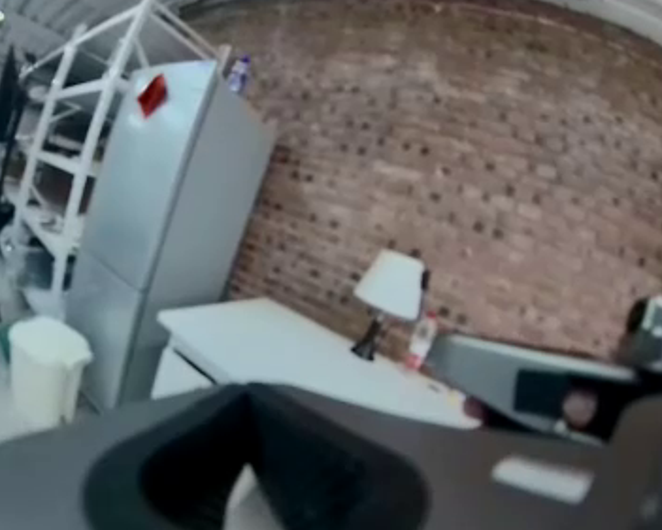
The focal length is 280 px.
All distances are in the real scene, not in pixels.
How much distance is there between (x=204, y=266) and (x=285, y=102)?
0.93 m

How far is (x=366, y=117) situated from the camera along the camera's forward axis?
121.1cm

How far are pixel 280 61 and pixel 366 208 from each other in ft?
3.15

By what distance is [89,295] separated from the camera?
0.88 m

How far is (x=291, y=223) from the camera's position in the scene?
1296mm

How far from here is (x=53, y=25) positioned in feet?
5.86

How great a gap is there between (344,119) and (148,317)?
1.19 m

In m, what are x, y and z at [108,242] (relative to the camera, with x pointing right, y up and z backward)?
(-0.829, 0.077, -0.851)

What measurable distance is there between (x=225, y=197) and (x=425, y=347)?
916mm

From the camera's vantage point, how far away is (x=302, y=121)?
4.230ft

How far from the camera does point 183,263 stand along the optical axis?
0.97 meters

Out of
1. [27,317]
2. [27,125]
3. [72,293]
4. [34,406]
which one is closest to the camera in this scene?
[34,406]

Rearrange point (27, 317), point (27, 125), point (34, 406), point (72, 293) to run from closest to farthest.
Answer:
point (34, 406), point (72, 293), point (27, 317), point (27, 125)

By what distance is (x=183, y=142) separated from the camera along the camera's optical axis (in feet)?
2.49

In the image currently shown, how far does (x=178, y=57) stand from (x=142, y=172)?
1011 mm

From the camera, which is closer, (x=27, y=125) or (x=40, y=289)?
(x=40, y=289)

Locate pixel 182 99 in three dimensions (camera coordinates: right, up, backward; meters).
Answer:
(-0.470, 0.566, -0.767)

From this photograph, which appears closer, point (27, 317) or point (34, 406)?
point (34, 406)

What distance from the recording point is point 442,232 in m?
1.14

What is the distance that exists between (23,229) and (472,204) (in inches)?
96.45

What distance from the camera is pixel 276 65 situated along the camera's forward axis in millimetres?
1334

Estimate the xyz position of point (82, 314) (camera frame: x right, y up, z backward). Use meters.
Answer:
(-1.031, -0.238, -0.899)

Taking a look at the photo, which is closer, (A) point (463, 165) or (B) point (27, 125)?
(A) point (463, 165)
